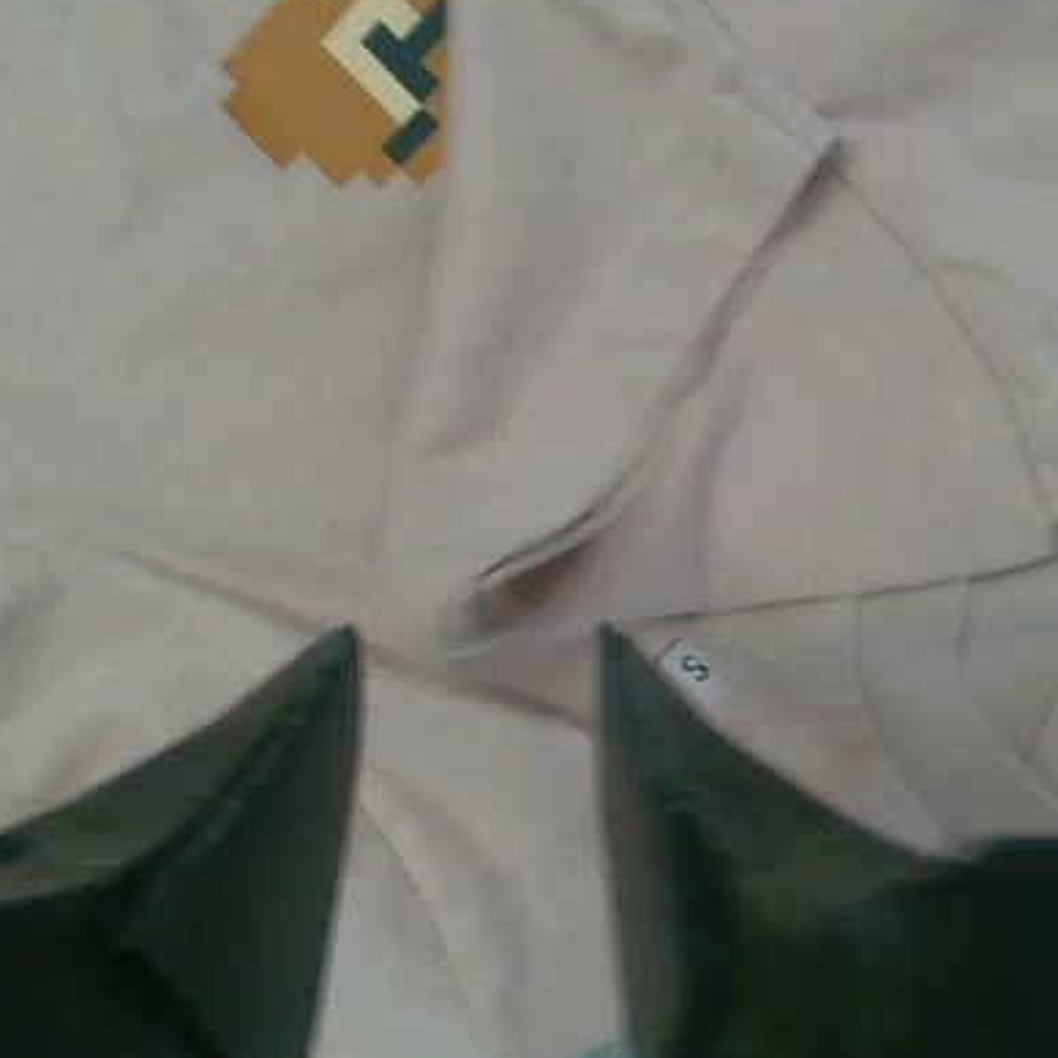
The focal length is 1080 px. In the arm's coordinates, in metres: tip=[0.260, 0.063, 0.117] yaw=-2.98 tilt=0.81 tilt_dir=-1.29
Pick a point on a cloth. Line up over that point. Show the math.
Cloth: pixel (857, 323)
Where the gripper would land: (552, 570)
Gap right in the image ≈ 0.069 m
Gap up in the image ≈ 0.057 m
Image right, in the arm's axes = (cos(yaw), sin(yaw)) = (cos(-2.98), sin(-2.98)) = (-0.987, -0.161)
Image up, in the arm's axes = (-sin(yaw), cos(yaw)) = (0.161, -0.987)
Move = gap right × image right + gap up × image up = 0.069 × (-0.987, -0.161) + 0.057 × (0.161, -0.987) = (-0.059, -0.067) m
Goal = tip + move = (0.260, 0.063) + (-0.059, -0.067) = (0.201, -0.004) m
Distance to move = √((-0.059)² + (-0.067)²) = 0.089 m
Lined up already (within 0.02 m)? 0.089 ≥ 0.02, so no
